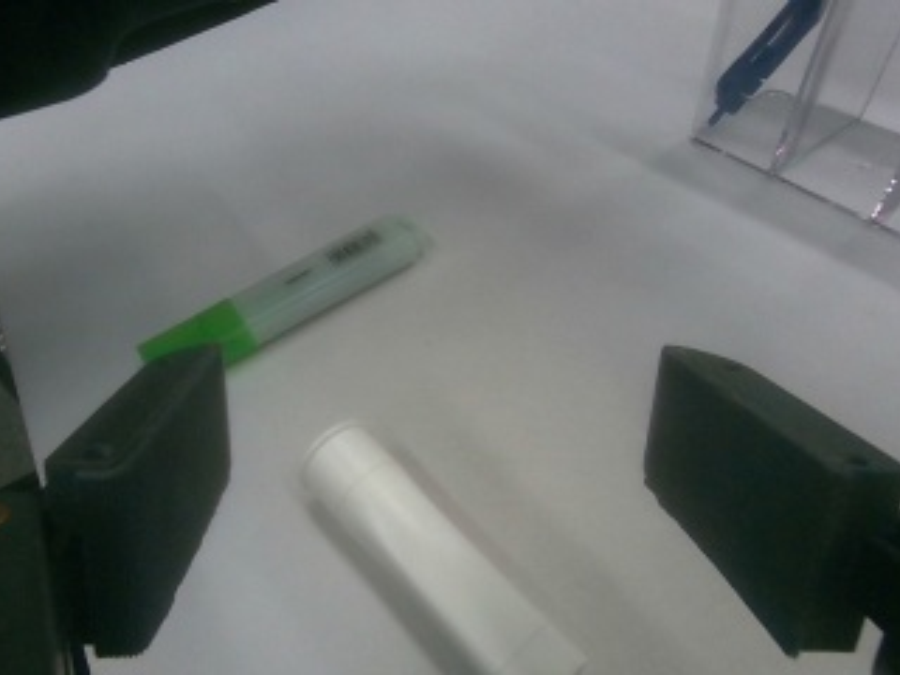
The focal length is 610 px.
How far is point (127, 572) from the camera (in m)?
0.07
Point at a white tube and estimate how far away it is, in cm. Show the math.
Position in the image: (434, 555)
Edges: (412, 592), (466, 539)
Size in the image = √((466 - 412)² + (592 - 539)²) = 76 px
Physical size ≈ 1.9 cm
Distance = focal length × physical size / size in the image = 610 × 1.9 / 76 = 15.2 cm
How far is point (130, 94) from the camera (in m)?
0.40
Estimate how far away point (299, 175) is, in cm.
31.1
